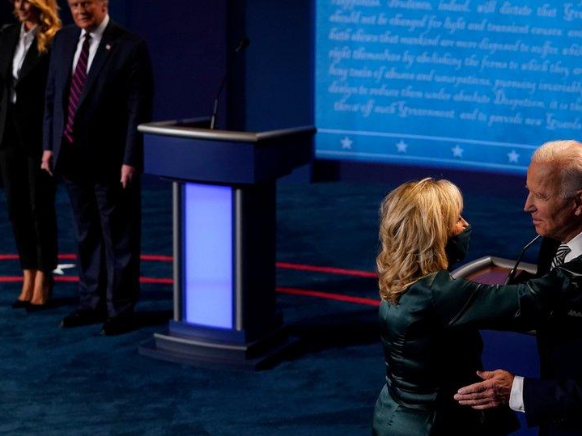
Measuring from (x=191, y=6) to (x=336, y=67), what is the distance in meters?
1.40

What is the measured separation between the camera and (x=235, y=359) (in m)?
11.8

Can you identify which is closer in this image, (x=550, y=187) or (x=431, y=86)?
(x=550, y=187)

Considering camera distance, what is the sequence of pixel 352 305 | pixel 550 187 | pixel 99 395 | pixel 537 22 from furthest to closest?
pixel 537 22, pixel 352 305, pixel 99 395, pixel 550 187

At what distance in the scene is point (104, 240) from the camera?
12.9m

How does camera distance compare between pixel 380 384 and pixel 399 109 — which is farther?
pixel 399 109

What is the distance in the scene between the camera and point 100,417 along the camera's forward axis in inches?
411

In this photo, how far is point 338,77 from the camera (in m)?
20.6

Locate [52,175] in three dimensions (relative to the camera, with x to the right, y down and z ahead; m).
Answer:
(-1.26, -0.23, 12.82)

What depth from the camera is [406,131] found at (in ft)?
67.1

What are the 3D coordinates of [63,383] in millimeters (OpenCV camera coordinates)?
(-1057, 767, 11281)

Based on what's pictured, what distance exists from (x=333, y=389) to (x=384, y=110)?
9.51 m

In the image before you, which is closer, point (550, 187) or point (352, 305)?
point (550, 187)

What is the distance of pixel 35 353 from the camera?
1212 cm

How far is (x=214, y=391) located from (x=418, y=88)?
9351 mm

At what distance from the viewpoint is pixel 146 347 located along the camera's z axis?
39.8 ft

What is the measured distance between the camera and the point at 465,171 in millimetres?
20787

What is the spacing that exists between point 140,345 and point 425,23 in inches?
317

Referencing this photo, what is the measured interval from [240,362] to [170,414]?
1.26 m

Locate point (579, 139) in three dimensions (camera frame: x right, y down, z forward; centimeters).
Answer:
(226, -62, 1900)

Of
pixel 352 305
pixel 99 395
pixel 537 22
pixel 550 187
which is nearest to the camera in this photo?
pixel 550 187

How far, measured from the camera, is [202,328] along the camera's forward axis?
12.0 m

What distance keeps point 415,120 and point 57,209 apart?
3.12 meters
